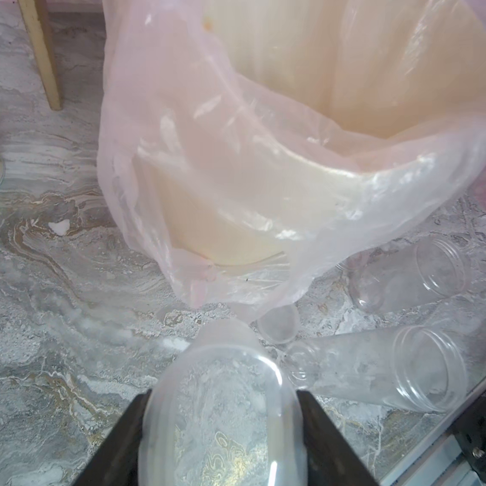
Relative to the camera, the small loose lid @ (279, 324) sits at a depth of 36.1cm.
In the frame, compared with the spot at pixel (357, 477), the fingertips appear higher.
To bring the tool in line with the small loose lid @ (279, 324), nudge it right.
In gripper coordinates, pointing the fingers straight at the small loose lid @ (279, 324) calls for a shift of 6.9cm to the right and 16.1cm down.
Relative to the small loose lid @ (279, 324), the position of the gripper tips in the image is lower.
